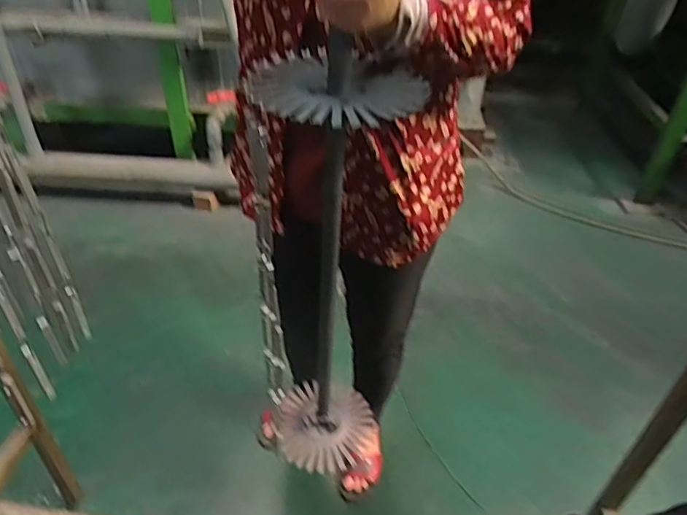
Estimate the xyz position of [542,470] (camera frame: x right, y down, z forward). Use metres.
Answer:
(0.648, 0.693, 1.714)

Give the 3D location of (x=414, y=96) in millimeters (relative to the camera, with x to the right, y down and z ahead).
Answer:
(78, -176, 577)

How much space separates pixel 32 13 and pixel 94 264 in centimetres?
106.2

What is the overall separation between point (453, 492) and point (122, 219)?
67.96 inches

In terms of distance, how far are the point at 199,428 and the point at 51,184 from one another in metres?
1.554

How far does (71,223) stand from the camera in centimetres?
225.7

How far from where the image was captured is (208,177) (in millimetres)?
2281

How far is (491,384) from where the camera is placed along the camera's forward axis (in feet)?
5.834

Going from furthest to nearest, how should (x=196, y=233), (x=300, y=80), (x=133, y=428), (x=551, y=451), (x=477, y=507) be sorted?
(x=196, y=233), (x=551, y=451), (x=133, y=428), (x=477, y=507), (x=300, y=80)

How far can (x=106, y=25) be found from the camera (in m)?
2.152

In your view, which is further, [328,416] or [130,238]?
[130,238]

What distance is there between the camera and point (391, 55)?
623 mm

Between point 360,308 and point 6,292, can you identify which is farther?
point 360,308

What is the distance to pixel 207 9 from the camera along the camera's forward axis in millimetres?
2210

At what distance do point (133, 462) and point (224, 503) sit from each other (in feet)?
0.940

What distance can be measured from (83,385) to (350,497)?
0.872 meters

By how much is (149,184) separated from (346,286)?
5.223 ft

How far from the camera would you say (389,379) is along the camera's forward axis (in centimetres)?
127.3

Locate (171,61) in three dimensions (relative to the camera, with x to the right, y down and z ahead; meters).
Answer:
(-0.721, -0.819, 2.200)

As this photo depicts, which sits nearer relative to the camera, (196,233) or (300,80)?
(300,80)

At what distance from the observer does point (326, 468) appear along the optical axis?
986 millimetres

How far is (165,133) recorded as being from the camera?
255.4cm

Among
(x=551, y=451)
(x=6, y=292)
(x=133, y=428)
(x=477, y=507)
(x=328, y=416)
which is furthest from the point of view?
(x=551, y=451)
